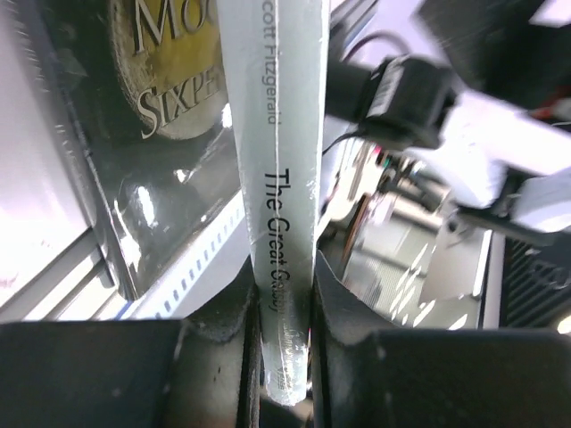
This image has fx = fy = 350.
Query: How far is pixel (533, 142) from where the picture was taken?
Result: About 59.7 centimeters
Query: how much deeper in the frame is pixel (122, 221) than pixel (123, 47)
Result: About 3.7 centimeters
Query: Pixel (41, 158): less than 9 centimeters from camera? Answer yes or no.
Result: No
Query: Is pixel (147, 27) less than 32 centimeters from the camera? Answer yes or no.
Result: Yes
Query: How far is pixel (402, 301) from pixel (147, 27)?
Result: About 452.1 centimeters
